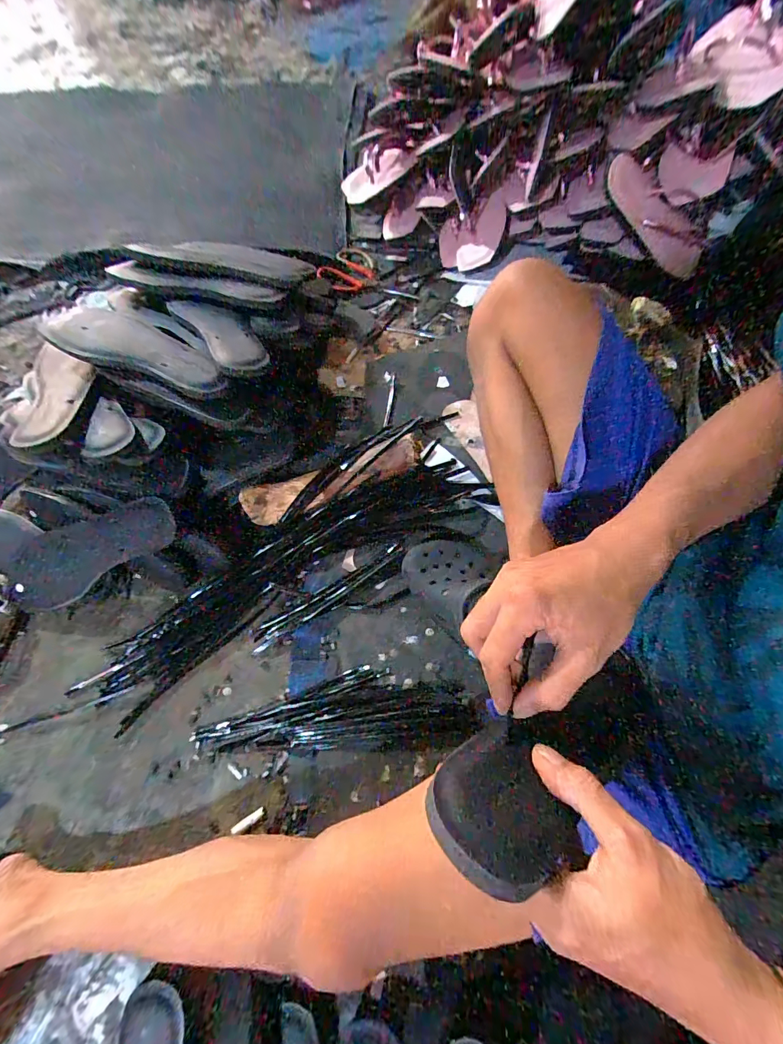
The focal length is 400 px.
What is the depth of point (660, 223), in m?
0.634
